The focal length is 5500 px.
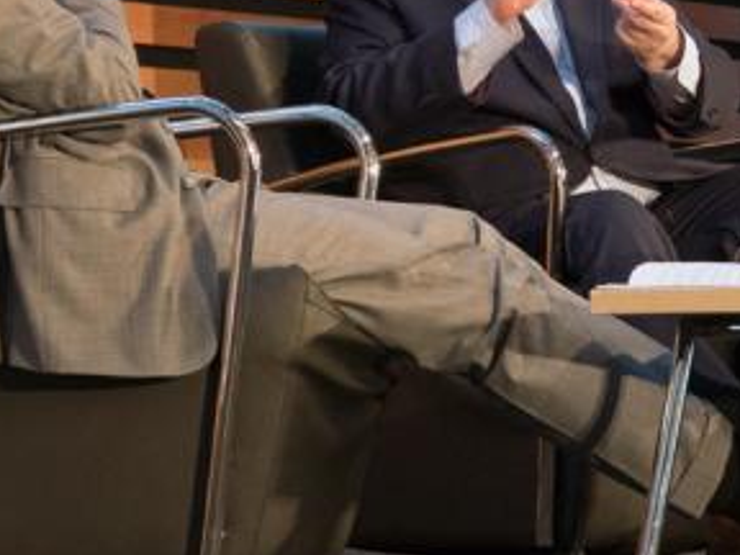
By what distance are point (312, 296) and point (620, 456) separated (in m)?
0.43

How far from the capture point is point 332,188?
876 cm

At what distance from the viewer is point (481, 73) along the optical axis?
7870mm

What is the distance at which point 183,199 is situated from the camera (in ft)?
19.7

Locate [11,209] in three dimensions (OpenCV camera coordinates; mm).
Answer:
(-374, -71, 5731)

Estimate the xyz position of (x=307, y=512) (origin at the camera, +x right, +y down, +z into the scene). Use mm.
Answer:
(-71, 264, 6190)

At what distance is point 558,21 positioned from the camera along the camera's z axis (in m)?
8.53

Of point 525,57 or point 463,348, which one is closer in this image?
point 463,348

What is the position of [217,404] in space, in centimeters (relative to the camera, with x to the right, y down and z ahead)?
(-16, 14, 592)

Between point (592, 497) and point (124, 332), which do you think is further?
point (592, 497)

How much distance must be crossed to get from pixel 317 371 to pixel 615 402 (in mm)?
350

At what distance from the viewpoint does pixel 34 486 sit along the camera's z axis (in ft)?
19.4

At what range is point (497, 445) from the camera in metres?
7.15

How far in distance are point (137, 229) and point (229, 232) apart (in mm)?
207

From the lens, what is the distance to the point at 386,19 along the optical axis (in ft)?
27.0

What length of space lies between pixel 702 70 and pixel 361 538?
1066 mm

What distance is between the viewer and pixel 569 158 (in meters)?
8.17

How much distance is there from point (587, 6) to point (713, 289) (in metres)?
2.80

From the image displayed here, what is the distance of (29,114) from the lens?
19.1 ft

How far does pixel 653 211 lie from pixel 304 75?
1.90ft

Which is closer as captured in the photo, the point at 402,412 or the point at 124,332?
the point at 124,332
